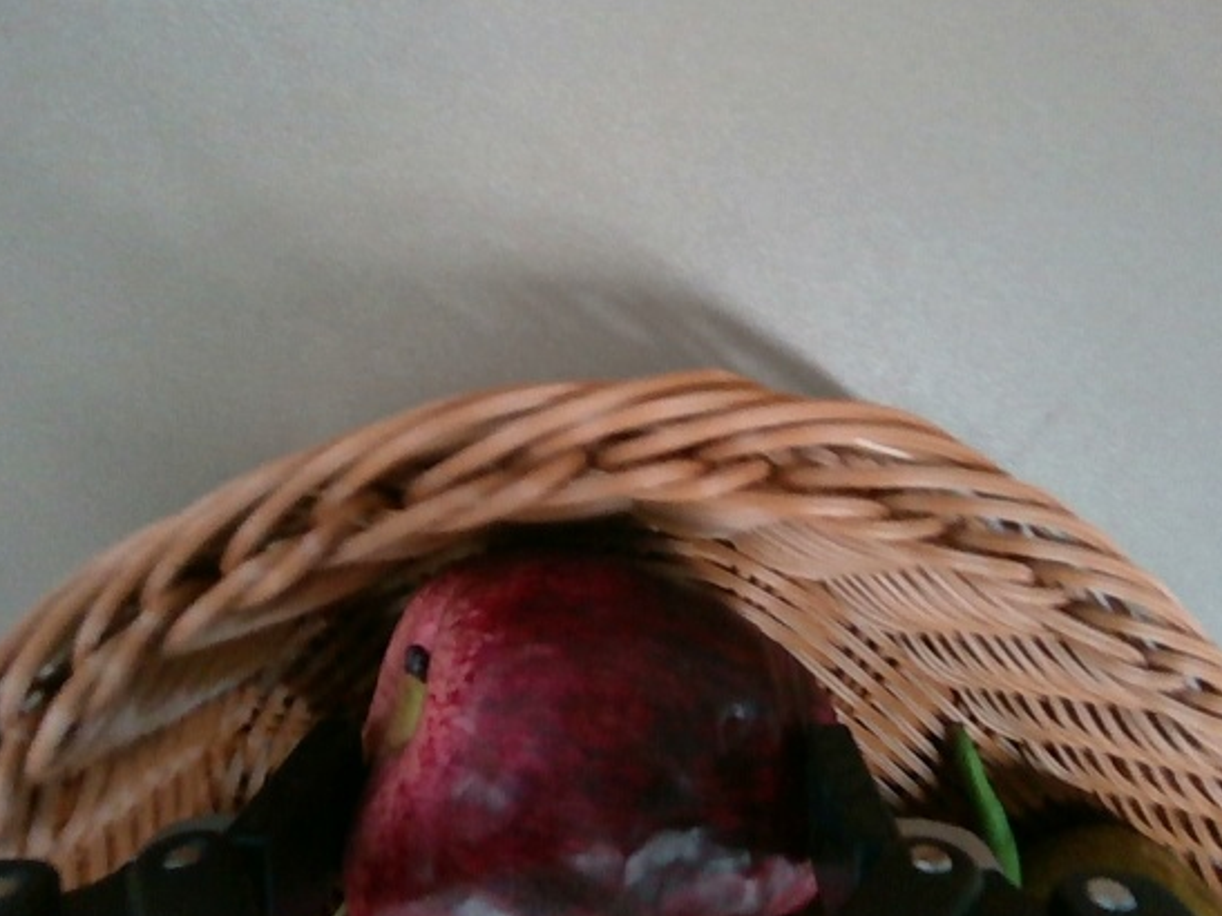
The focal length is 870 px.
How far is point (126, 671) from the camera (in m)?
0.116
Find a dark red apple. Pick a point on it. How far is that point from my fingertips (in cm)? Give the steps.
Where the fingertips would meet: at (582, 781), depth ≈ 16.4 cm
Dark red apple: at (581, 812), depth ≈ 12.3 cm
Forward = object depth - fingertip depth = 12.3 - 16.4 = -4.1 cm
Right of the fingertips ≈ 0.2 cm
Down from the fingertips ≈ -1.1 cm
Total distance = √(forward² + right² + down²) = √((-4.1)² + 0.2² + (-1.1)²) = 4.2 cm
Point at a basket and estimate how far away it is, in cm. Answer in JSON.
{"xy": [934, 588], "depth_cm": 15.2}
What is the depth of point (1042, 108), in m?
0.174
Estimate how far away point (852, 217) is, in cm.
17.6
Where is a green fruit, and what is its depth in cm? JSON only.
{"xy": [1093, 847], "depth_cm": 19.8}
